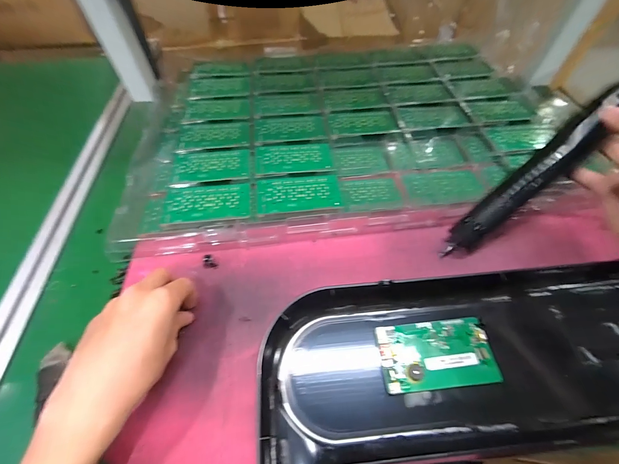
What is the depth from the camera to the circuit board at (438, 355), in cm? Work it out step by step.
Edge pixels: (380, 364), (492, 351)
Real span across the line of sight ≈ 11.0 cm
Apparent span = √((492 - 380)² + (364 - 351)²) = 113 px
Focal length ≈ 290 px
Distance from the camera = focal length · real span / apparent span = 290 · 11.0 / 113 = 28.2 cm
